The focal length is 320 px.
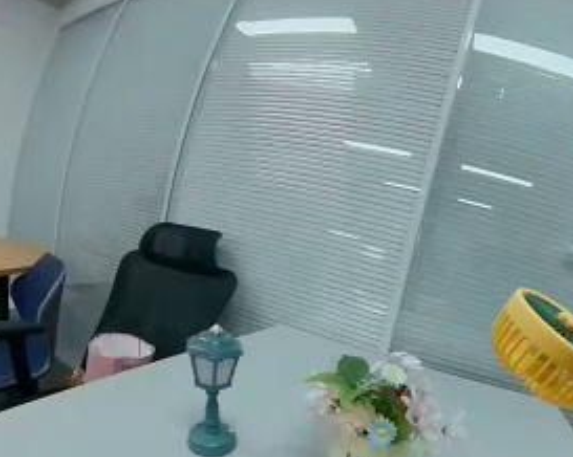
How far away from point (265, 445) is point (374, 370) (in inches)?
8.82

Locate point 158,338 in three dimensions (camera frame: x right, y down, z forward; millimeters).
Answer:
(-465, 357, 1127)

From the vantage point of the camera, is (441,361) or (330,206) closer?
(441,361)

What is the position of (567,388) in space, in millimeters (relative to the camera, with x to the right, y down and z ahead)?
(128, 72, 95)

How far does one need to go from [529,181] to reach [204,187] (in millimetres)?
1244

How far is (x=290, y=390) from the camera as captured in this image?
64.2cm

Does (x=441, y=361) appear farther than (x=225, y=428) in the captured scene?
Yes

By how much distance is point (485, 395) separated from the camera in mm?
682

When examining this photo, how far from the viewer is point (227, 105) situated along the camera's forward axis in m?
1.453

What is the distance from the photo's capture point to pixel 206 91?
153.5cm

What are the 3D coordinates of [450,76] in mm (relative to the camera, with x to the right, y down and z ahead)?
(510, -559, 1002)

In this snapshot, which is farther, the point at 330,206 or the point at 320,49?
the point at 320,49

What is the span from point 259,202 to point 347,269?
44.0 centimetres

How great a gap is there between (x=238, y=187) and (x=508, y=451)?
4.154 feet

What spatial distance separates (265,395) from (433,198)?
77.5cm

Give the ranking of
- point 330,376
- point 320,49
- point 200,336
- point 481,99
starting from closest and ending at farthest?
point 330,376 → point 200,336 → point 481,99 → point 320,49

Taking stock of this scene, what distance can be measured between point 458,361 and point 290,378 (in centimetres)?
56.4

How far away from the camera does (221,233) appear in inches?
51.63

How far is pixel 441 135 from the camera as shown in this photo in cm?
97.3

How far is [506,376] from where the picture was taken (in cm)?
76.0

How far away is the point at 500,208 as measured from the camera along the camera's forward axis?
861 millimetres

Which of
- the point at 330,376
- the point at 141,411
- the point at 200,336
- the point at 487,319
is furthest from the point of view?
the point at 487,319

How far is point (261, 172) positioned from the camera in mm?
1306
